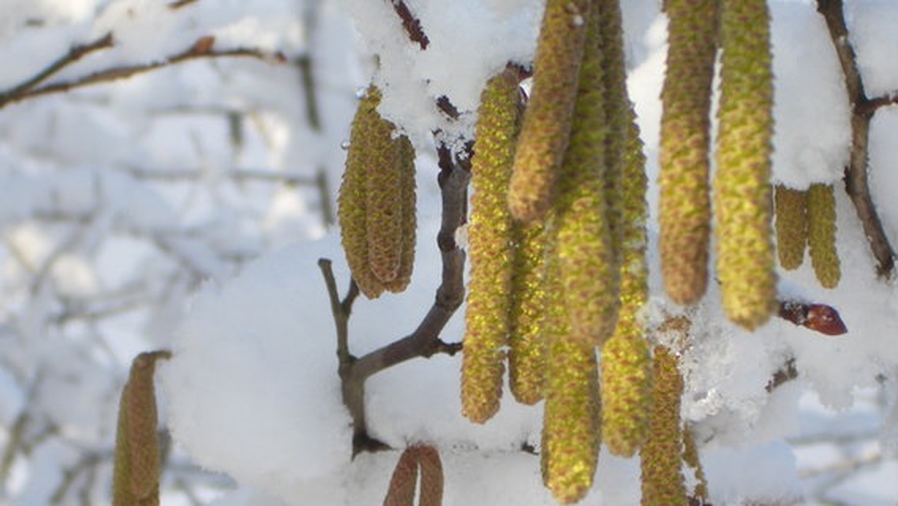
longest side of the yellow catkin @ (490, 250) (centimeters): 5
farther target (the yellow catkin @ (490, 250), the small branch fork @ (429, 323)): small branch fork
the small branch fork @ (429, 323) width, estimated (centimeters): 3
